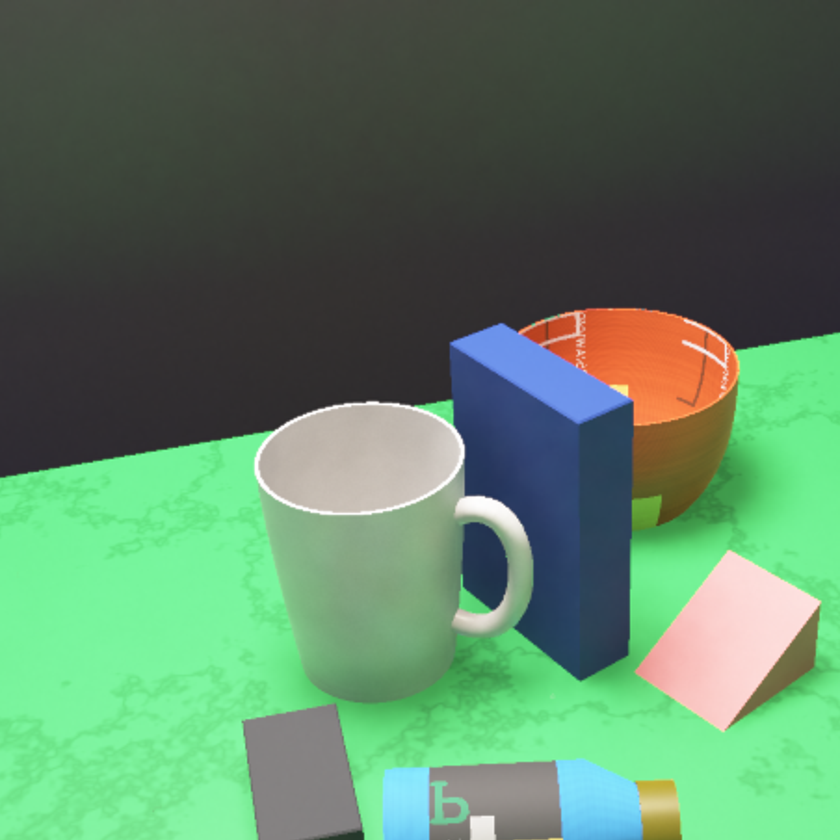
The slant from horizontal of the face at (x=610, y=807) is 36 deg.
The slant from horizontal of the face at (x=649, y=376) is 79 deg.
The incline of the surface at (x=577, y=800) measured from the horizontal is 20 deg.
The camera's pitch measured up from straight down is 59 deg.
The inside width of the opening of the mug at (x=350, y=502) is 8 centimeters.
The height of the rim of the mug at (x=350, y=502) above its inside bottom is 9 centimeters.
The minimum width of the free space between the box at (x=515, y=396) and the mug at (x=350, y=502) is 1 centimeter.
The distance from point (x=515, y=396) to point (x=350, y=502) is 10 centimeters.
